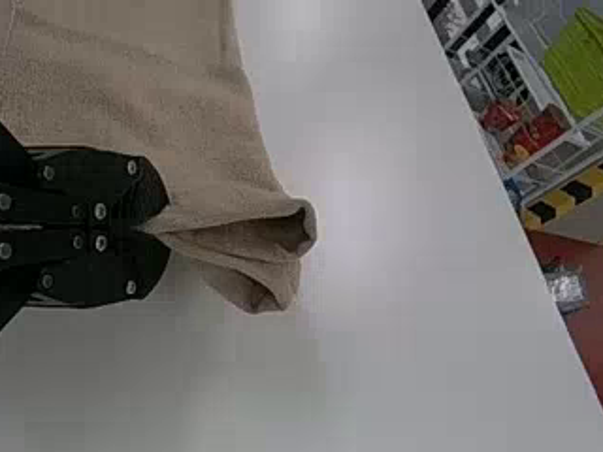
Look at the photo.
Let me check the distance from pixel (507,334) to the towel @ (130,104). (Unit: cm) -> 36.0 cm
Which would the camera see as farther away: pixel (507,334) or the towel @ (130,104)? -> pixel (507,334)
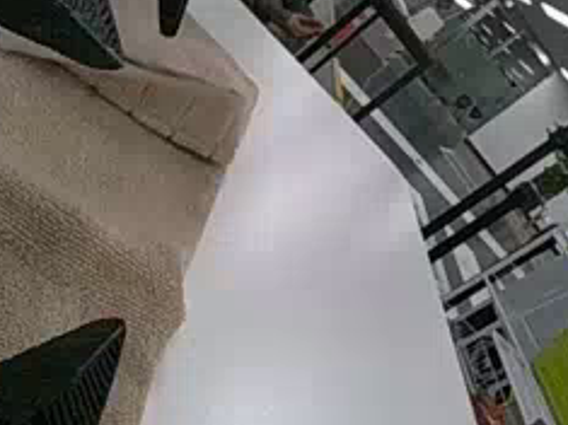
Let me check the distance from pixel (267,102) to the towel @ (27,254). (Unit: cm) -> 41.3 cm
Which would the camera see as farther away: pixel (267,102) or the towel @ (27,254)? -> pixel (267,102)
